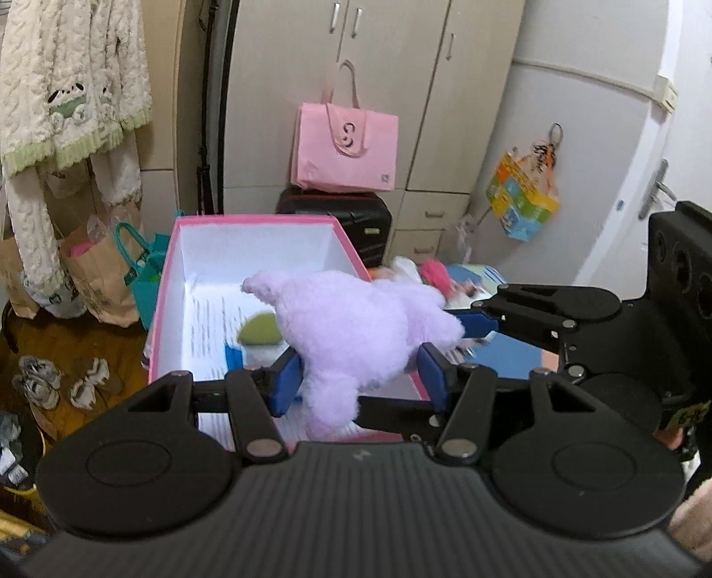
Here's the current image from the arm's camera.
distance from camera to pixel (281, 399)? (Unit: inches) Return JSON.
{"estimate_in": 4.1}
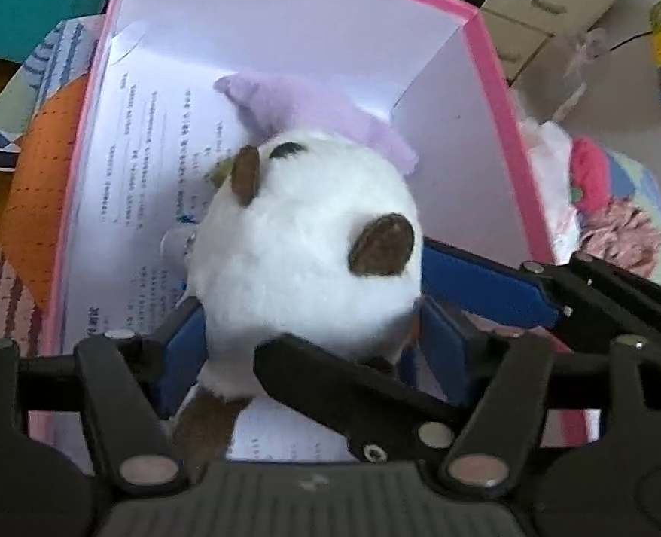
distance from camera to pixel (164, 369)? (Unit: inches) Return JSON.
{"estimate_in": 4.1}
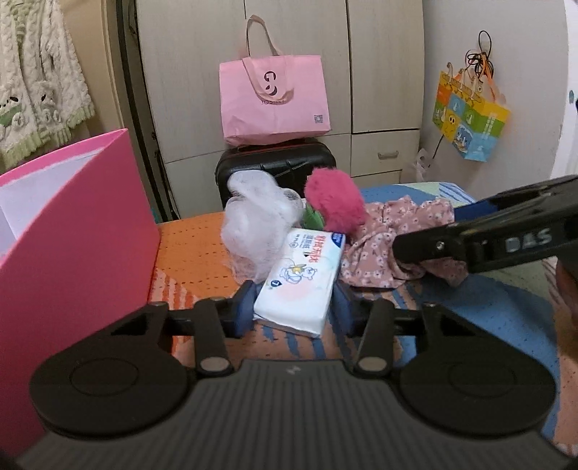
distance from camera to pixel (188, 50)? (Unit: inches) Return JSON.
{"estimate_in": 26.1}
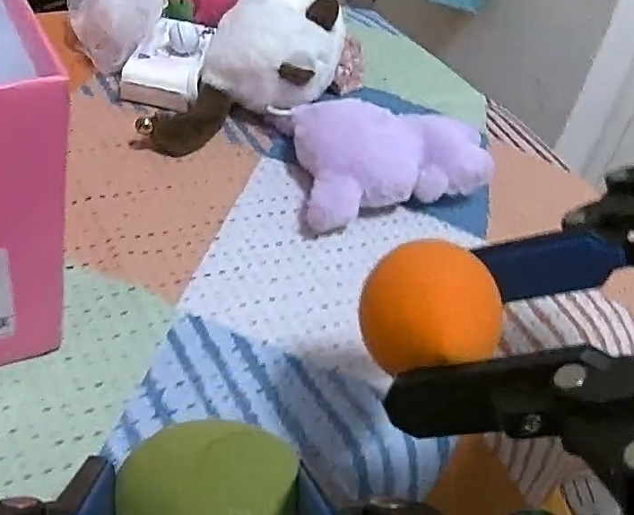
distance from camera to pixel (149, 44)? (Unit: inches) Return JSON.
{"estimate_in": 14.5}
